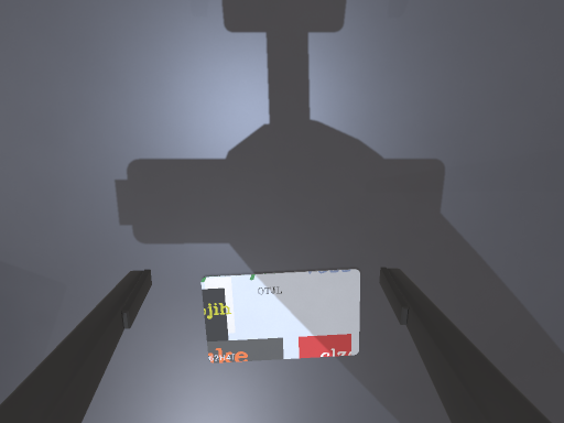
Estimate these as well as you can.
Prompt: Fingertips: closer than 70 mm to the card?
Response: no

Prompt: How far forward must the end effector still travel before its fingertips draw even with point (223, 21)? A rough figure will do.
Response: roughly 84 mm

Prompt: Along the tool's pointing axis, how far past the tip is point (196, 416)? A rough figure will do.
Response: roughly 75 mm

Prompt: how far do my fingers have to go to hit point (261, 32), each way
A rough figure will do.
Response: 1 mm to the left, 81 mm up, 83 mm forward

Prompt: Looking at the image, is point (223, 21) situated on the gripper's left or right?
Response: left

